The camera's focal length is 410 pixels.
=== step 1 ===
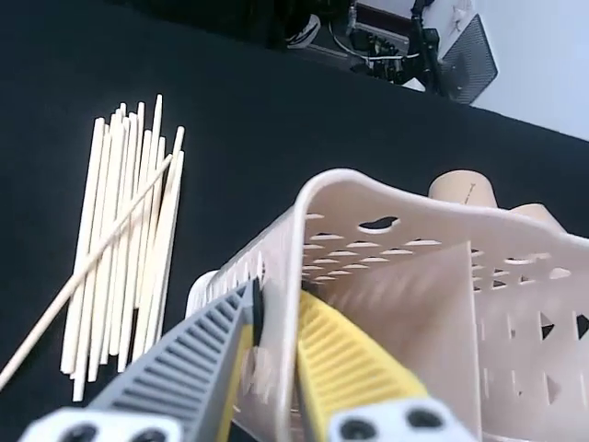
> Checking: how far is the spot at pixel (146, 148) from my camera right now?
around 332 mm
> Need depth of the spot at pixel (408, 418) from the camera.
around 76 mm
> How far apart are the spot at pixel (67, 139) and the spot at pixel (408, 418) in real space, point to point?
around 333 mm
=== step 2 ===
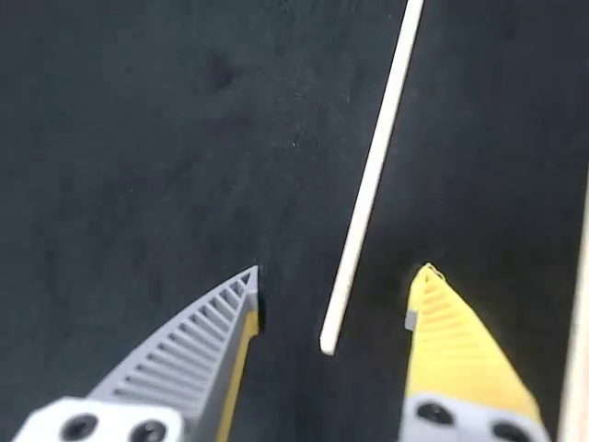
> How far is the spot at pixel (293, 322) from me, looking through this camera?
around 172 mm
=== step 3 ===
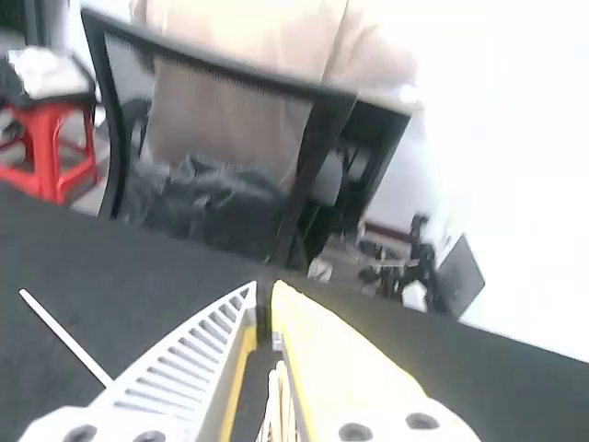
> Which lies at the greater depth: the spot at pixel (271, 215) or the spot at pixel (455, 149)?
the spot at pixel (455, 149)
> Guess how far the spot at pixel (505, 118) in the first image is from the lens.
around 505 mm
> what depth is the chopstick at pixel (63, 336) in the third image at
around 453 mm
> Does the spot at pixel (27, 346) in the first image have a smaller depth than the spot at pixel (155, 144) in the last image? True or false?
true
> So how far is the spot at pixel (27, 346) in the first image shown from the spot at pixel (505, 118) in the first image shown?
around 526 mm
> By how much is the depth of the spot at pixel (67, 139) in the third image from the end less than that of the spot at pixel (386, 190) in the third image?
1677 mm
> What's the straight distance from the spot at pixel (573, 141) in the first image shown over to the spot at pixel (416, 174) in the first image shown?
around 251 mm
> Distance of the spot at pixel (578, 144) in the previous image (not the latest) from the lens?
around 170 mm
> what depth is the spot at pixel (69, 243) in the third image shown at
around 566 mm
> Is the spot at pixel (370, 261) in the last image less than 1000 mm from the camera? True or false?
false
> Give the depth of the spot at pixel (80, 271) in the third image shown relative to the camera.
around 533 mm
